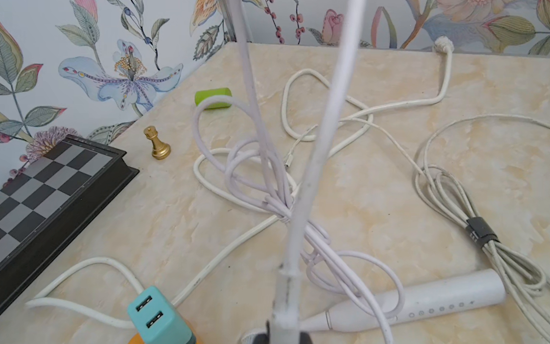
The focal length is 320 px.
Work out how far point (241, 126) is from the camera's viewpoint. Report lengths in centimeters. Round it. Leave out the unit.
51
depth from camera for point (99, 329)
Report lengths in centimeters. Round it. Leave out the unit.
33
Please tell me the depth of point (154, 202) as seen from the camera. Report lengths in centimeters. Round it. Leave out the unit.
44
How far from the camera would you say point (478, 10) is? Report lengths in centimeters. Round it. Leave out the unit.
51
